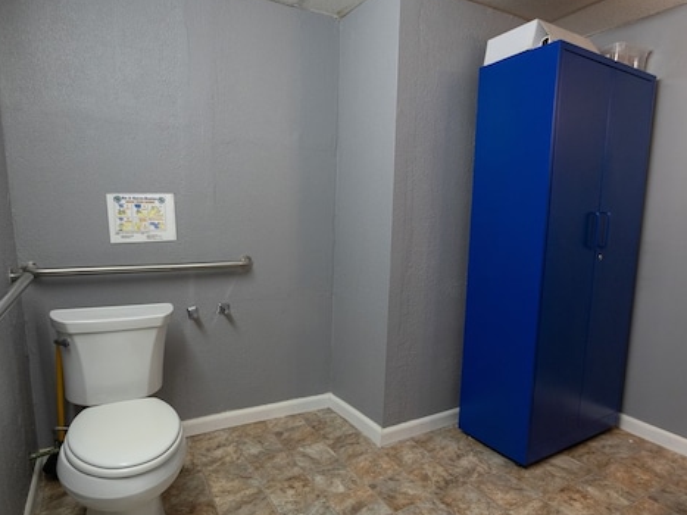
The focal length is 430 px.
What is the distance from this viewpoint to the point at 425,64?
207 cm

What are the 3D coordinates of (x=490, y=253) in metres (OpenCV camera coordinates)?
(0.72, -0.02, 2.13)

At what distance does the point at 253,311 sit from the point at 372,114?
1.19 meters

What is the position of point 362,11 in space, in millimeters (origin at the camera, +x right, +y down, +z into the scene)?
(93, -1230, 2197)

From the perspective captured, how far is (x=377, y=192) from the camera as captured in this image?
215 cm

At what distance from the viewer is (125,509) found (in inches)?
50.6

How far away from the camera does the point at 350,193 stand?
92.2 inches

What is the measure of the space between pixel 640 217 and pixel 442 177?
108 cm

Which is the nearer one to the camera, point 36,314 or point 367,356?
point 36,314

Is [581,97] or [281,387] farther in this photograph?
[281,387]

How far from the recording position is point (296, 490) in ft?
5.98

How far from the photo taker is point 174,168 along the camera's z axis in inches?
79.8

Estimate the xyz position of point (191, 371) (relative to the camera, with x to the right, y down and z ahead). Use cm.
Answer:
(-78, 59, 217)

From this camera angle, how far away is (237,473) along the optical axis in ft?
6.31

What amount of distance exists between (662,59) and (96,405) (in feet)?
10.1

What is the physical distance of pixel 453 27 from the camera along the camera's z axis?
2.13 metres

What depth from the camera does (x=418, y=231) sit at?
215cm

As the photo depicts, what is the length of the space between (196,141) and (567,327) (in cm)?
197

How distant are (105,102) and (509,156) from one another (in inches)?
71.4

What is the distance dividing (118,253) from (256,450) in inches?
45.6

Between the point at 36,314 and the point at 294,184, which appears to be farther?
the point at 294,184
